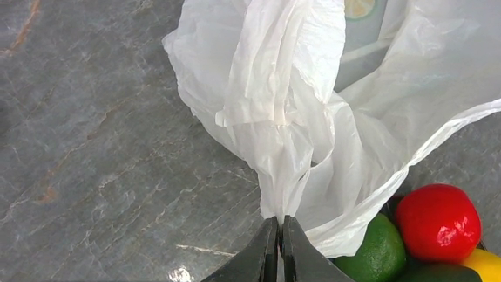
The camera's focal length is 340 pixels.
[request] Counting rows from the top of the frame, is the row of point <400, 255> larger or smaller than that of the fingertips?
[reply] larger
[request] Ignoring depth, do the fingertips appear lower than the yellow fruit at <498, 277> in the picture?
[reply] no
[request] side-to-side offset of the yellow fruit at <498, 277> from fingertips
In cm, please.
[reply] 19.6cm right
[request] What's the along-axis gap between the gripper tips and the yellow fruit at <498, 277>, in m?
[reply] 0.048m
